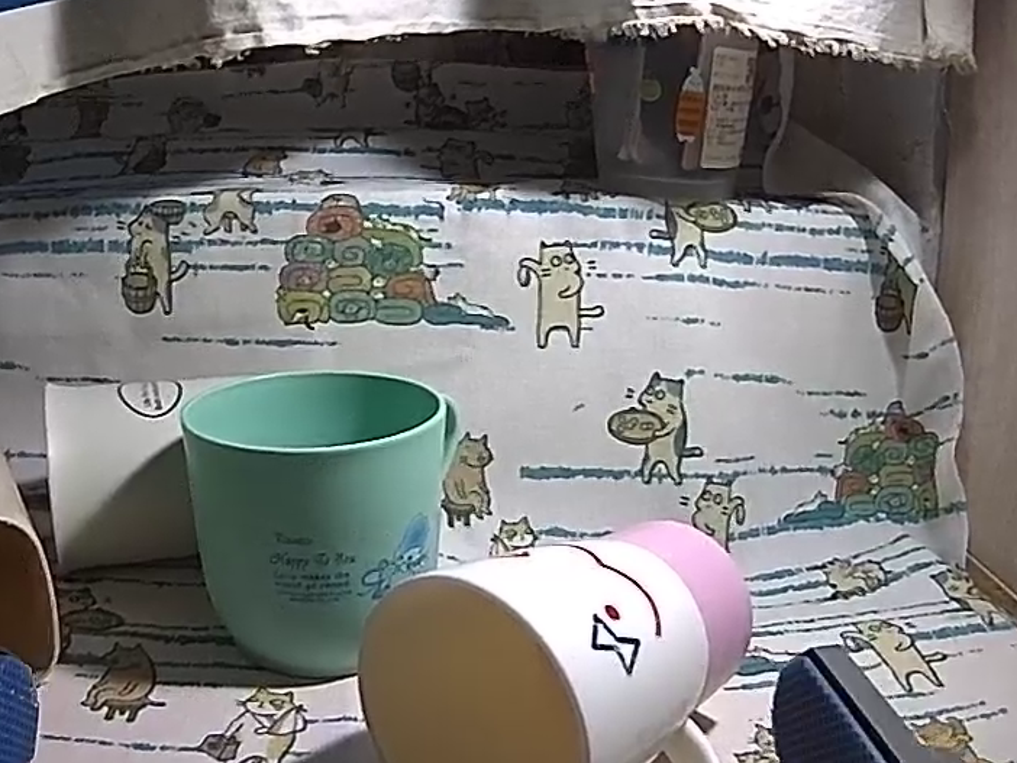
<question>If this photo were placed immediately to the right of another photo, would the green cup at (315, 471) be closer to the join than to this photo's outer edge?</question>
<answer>Yes</answer>
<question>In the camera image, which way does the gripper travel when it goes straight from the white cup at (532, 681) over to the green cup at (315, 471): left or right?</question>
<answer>Left</answer>
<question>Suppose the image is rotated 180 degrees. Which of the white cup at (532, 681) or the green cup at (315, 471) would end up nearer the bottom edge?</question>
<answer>The green cup</answer>
